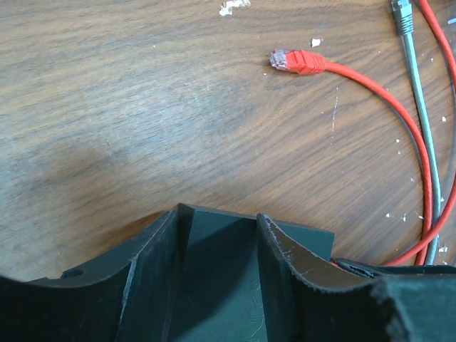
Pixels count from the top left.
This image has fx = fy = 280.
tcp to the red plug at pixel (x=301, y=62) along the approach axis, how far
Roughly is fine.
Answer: 95 millimeters
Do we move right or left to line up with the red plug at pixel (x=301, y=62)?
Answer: Right
